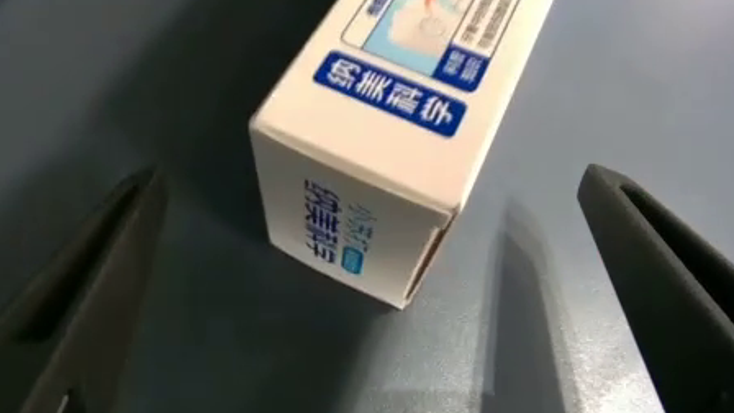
**Roughly how far is the white toothpaste box @ [428, 81] from the point at [557, 72] in the actual scene?
[A] 10 cm
[B] 5 cm**
[A] 10 cm

**Tell me if the white toothpaste box @ [428, 81] is farther away than the point at [513, 228].
[A] No
[B] Yes**
[A] No

**In this image, is the point at [92, 148] over 30 cm away from the camera?
[A] Yes
[B] No**
[B] No

**Which has the larger distance to the camera, the point at [230, 266] or the point at [367, 77]?
[A] the point at [230, 266]
[B] the point at [367, 77]**
[A] the point at [230, 266]

**depth check: the point at [249, 331] vs the point at [557, 72], which is farther
[A] the point at [557, 72]
[B] the point at [249, 331]**
[A] the point at [557, 72]

**How far is it from the point at [230, 266] over to the point at [249, 331]?
[A] 1 cm
[B] 2 cm**
[B] 2 cm

**Distance of the point at [308, 269] from the lens?
[A] 10 cm
[B] 15 cm**
[B] 15 cm

